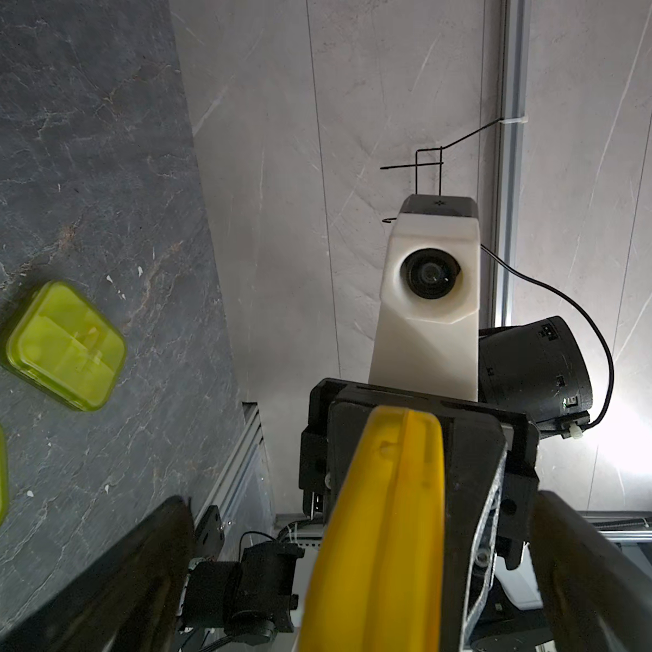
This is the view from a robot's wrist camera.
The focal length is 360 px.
The physical width of the yellow-green lid at (63,345) comes out to 9.1 cm.
As far as I can tell, the yellow-green lid at (63,345) is 28.0 cm from the camera.
